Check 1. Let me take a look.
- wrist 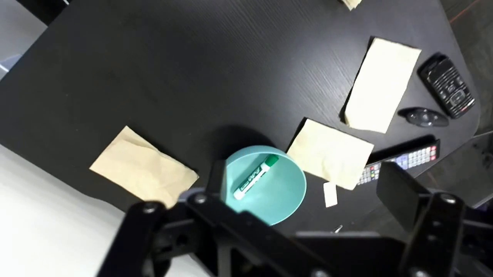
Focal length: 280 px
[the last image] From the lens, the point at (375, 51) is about 48.7 cm away.
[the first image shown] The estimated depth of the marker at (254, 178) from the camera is 53.6 cm.
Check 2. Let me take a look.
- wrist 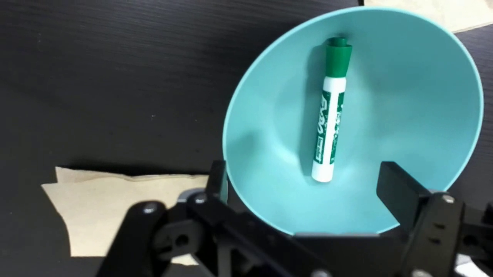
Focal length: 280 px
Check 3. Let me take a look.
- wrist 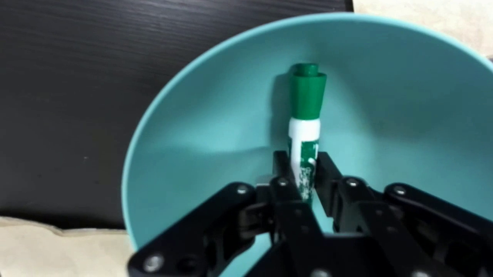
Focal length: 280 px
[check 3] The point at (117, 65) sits 16.6 cm from the camera.
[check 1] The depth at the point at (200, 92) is 47.4 cm.
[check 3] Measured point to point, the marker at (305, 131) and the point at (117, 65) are 11.5 cm apart.
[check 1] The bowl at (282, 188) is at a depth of 57.1 cm.
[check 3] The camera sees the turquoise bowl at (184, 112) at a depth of 12.4 cm.
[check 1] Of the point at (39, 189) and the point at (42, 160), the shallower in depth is the point at (42, 160).
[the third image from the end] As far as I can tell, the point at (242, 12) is 42.8 cm from the camera.
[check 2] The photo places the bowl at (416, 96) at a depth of 22.5 cm.
